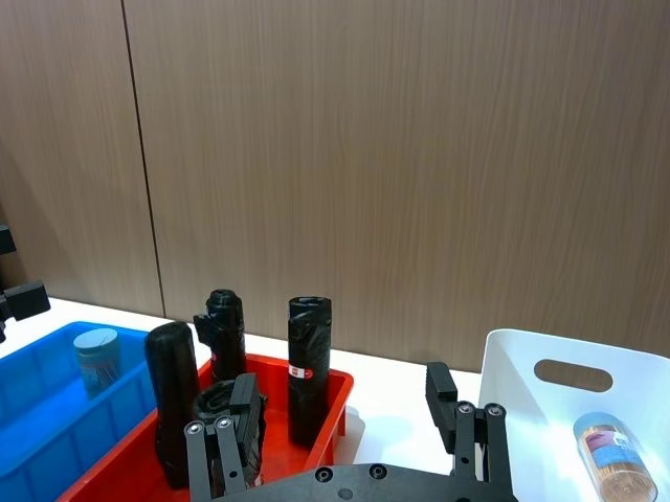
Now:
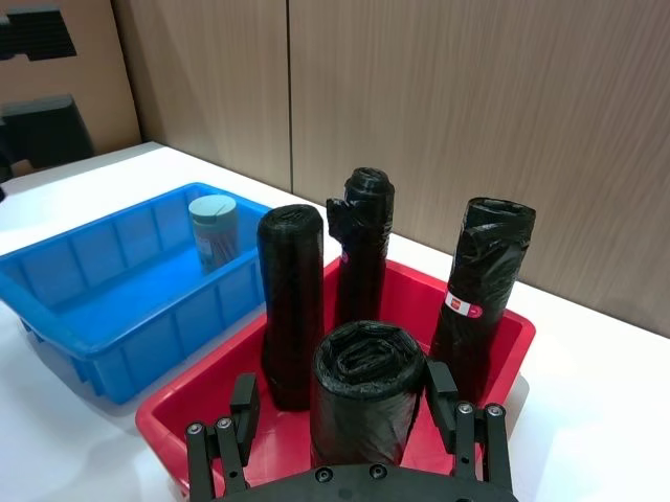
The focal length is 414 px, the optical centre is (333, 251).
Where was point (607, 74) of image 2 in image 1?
[367, 209]
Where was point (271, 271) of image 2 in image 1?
[158, 371]
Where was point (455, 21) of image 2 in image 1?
[271, 182]
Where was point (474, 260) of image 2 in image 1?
[298, 338]
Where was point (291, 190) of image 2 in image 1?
[164, 315]
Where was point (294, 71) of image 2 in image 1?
[157, 221]
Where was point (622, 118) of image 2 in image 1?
[383, 234]
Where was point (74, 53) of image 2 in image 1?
[16, 249]
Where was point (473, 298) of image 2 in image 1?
[305, 365]
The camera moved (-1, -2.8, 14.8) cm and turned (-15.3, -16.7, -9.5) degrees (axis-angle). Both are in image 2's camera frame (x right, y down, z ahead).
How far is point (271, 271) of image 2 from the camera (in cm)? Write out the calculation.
Same point in image 1: (158, 371)
Lens distortion: small
Without the rotation = (158, 371) rotated by (15.3, 16.7, 9.5) degrees = (285, 235)
Shift in y = 235 - 271 = -36 px
Pixels from centre = 235 - 251 = -16 px
Depth = (focal length × move down - pixels from centre × move ahead) / shift = (414 × (-2.8) - (-16) × 14.8) / (-36) = (-1159.2 - (-236.8)) / (-36) = -922.4 / (-36) = 25.6 cm
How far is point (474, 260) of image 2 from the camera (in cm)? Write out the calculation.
Same point in image 1: (298, 338)
Lens distortion: small
Without the rotation = (298, 338) rotated by (15.3, 16.7, 9.5) degrees = (415, 230)
Shift in x = 415 - 474 = -59 px
Pixels from centre = 415 - 333 = 82 px
Depth = (focal length × move right - pixels from centre × move ahead) / shift = (414 × (-1) - 82 × 14.8) / (-59) = (-414 - 1213.6) / (-59) = -1627.6 / (-59) = 27.6 cm
